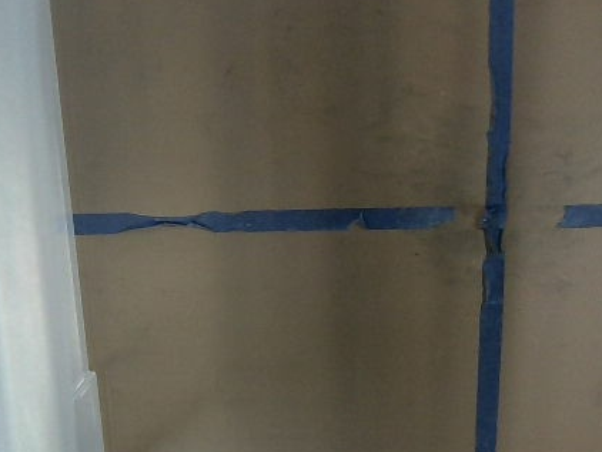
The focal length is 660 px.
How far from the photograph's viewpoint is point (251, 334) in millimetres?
313

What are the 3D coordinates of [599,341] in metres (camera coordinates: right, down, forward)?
(0.136, 0.053, 0.299)

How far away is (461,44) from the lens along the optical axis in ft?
0.907

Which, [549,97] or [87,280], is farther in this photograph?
[87,280]

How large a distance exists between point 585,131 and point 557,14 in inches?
1.95

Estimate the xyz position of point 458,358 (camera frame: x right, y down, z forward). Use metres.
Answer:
(0.074, 0.062, 0.307)

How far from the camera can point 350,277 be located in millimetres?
302

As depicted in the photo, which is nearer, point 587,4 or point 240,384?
point 587,4

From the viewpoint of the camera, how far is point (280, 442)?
32.4cm

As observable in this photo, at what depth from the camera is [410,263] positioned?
0.980 ft

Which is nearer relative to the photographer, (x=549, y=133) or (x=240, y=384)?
(x=549, y=133)

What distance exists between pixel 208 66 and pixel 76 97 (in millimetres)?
62

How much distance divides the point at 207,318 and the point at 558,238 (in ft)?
0.538

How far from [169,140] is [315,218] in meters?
0.074

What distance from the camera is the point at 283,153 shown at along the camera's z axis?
29.3 centimetres

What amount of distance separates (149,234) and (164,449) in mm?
113

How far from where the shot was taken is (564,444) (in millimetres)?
312

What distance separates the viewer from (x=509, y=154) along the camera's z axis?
285 millimetres

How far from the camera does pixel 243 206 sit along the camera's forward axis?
0.300 metres

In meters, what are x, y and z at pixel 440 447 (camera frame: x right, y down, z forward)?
(0.068, 0.108, 0.318)

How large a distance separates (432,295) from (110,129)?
0.164m
